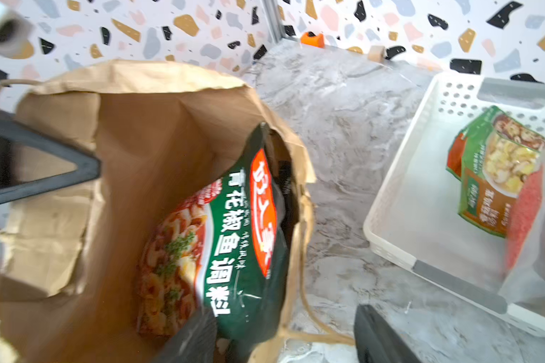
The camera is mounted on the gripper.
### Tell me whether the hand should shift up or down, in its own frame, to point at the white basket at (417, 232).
Down.

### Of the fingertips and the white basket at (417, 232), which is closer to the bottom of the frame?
The fingertips.

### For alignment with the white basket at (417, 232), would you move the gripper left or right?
Right.

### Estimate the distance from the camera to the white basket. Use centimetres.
35.1 centimetres.

